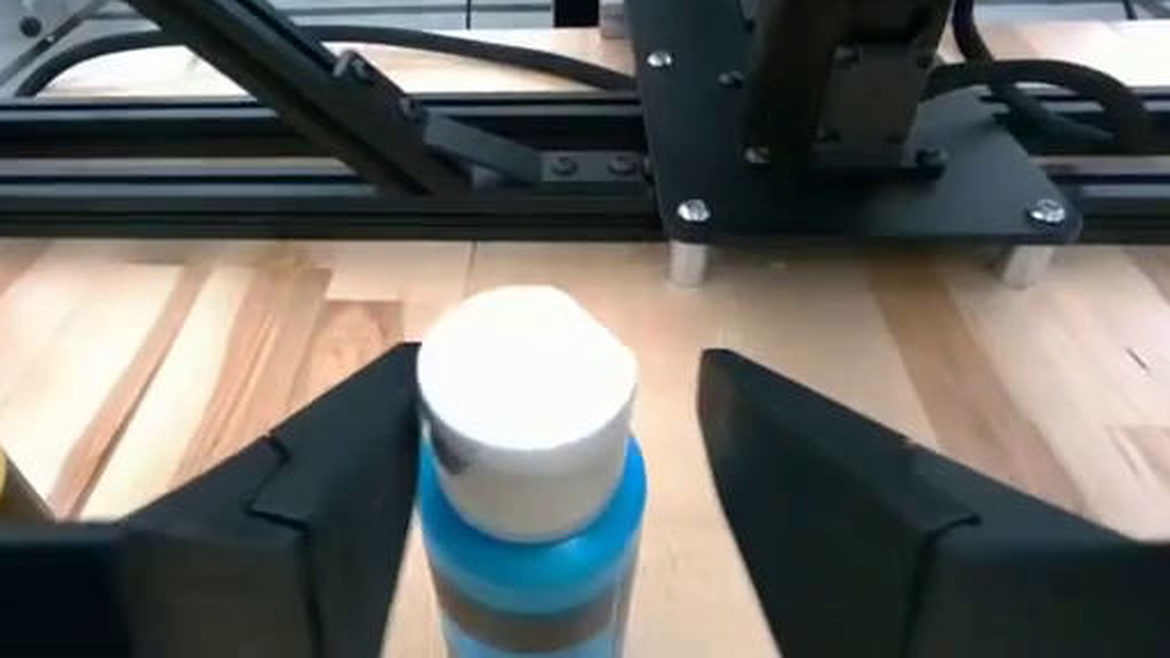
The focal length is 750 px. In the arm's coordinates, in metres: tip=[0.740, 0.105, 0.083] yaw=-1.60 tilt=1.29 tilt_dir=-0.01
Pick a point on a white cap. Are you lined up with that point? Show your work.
White cap: at (531, 452)
Spot straight below the gripper: (571, 375)
Gap right in the picture: about -0.006 m
Gap up in the picture: about -0.023 m
Picture right, in the arm's axes = (cos(yaw), sin(yaw)) = (cos(-1.60), sin(-1.60)) = (-0.029, -1.000)
Picture up, in the arm's axes = (-sin(yaw), cos(yaw)) = (1.000, -0.029)
Move = gap right * picture right + gap up * picture up = -0.006 * (-0.029, -1.000) + (-0.023) * (1.000, -0.029) = (-0.023, 0.007) m
New position = tip + move = (0.740, 0.105) + (-0.023, 0.007) = (0.717, 0.112) m
Length of the move = sqrt((-0.023)^2 + 0.007^2) = 0.024 m
Lined up (within 0.02 m)? 0.024 >= 0.02, so no
